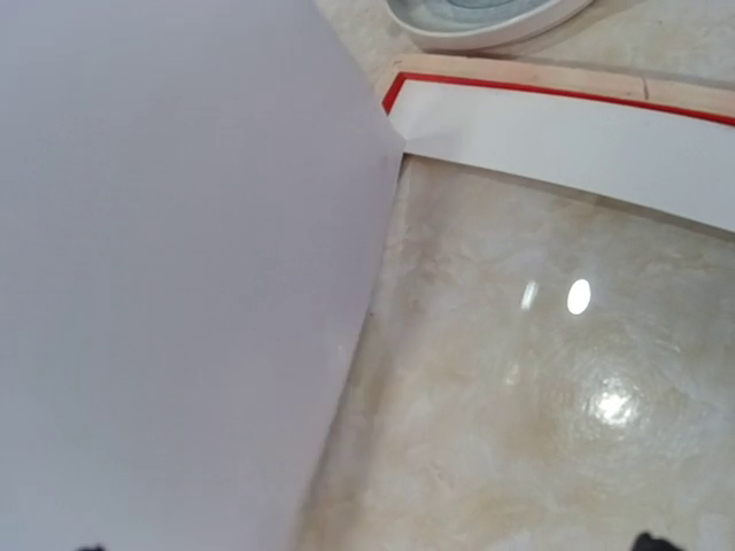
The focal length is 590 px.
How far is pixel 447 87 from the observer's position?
349 mm

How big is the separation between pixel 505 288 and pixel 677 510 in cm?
13.3

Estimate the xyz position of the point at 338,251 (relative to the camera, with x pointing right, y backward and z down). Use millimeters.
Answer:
(-12, -297, -12)

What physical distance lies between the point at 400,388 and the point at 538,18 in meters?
0.229

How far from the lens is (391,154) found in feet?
1.107

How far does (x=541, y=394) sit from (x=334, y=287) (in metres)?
0.114

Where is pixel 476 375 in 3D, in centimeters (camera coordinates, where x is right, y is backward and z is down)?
(5.6, -28.4, 4.9)

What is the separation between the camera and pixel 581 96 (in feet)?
0.962

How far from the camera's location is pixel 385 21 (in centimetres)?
43.1

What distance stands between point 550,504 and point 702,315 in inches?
4.18

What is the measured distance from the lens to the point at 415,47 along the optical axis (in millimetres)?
400

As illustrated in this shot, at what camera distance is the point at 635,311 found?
251 millimetres

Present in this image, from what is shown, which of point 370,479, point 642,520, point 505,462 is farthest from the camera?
point 370,479

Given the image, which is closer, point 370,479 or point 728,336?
point 728,336

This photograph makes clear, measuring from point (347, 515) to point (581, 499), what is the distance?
122 millimetres

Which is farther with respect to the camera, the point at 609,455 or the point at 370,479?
the point at 370,479

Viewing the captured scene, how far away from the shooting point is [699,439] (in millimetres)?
216

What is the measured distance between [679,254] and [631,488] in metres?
0.107

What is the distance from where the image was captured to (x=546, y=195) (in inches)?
11.77

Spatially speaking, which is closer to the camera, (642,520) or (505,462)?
(642,520)

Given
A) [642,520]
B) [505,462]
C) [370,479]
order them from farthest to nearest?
[370,479] → [505,462] → [642,520]

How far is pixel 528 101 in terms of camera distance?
31.3 centimetres

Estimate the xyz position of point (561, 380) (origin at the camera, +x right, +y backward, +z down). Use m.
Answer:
(0.092, -0.260, 0.048)
